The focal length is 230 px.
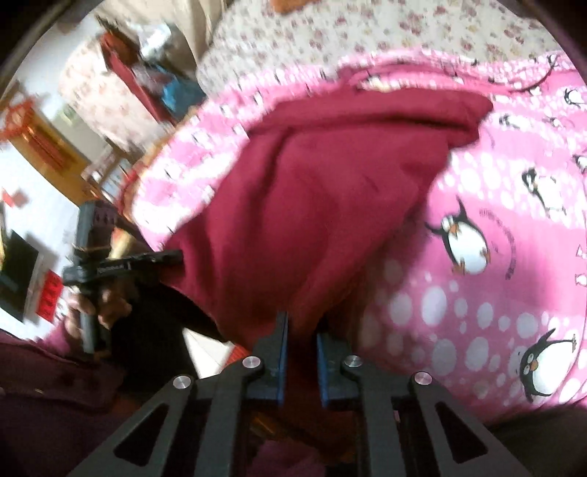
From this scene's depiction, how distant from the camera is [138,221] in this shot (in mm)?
539

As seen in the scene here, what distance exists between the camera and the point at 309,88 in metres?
0.479

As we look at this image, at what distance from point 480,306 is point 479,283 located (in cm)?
1.6

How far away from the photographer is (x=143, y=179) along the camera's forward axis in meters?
0.557

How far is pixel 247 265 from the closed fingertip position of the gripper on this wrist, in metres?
0.088

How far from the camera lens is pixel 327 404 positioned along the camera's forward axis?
64 mm

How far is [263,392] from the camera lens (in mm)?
66

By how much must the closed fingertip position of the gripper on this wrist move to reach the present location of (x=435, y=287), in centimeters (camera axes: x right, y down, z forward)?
(9.3, -1.8, 0.1)

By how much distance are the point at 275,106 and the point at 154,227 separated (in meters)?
0.395

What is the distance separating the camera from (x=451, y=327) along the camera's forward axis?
0.116 metres

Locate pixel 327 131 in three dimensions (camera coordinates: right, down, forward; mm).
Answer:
(43, -173, 268)

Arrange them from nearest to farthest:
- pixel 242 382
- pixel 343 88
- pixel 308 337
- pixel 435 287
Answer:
pixel 242 382 < pixel 308 337 < pixel 435 287 < pixel 343 88

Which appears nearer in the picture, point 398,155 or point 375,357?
point 375,357

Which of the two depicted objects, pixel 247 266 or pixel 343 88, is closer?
pixel 247 266

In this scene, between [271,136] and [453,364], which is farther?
[271,136]

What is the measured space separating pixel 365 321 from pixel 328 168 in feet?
0.486

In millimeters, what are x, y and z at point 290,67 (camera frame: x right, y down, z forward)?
(-14, -529, 454)

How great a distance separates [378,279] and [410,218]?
0.055 m

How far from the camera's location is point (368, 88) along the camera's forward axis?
0.356 meters

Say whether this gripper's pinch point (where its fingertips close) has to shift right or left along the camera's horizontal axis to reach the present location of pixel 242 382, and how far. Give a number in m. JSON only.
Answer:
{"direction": "left", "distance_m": 0.019}

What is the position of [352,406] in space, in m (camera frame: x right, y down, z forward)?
(0.019, 0.050, 0.064)

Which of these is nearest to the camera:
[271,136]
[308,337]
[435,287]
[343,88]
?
[308,337]

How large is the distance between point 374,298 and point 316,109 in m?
0.294

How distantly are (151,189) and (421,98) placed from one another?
0.662 meters

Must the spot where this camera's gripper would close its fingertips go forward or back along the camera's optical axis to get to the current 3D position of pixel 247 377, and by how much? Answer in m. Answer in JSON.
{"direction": "back", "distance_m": 0.059}

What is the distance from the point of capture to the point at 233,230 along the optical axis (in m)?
0.218

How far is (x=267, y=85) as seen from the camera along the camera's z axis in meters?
0.537
